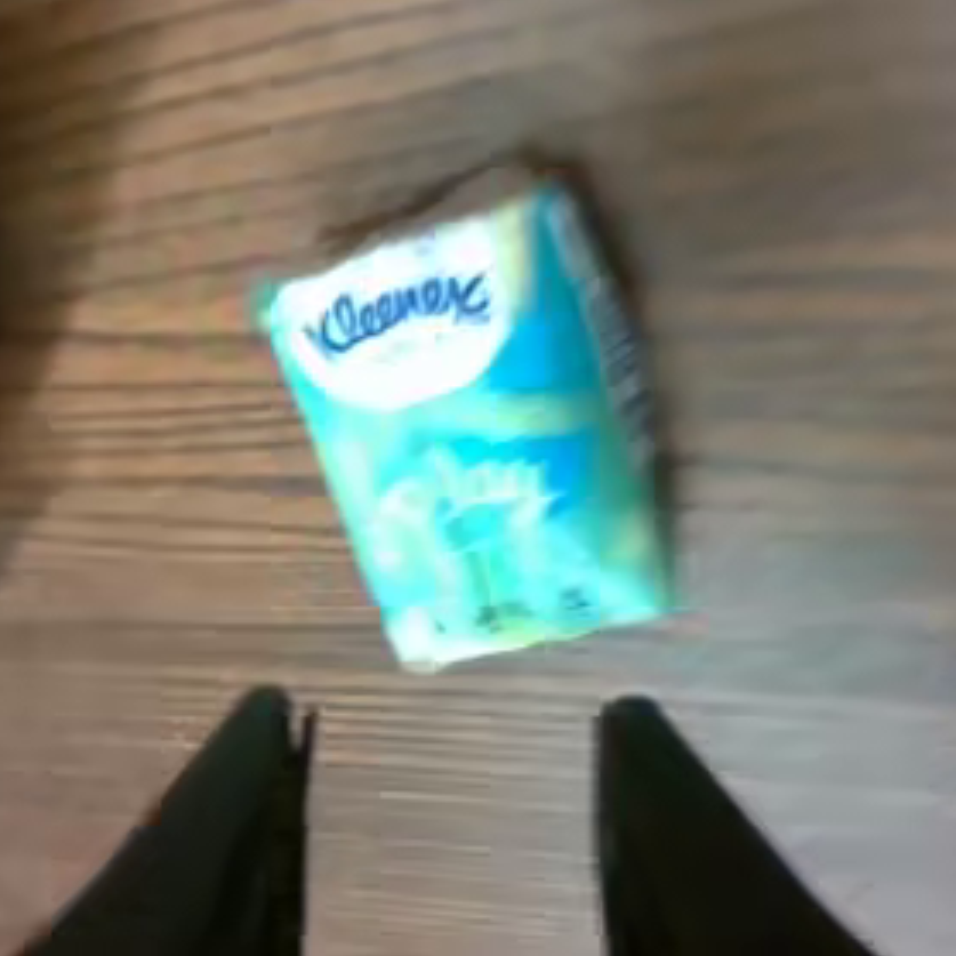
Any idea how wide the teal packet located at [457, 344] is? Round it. 2 inches
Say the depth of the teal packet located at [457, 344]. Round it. 7 inches
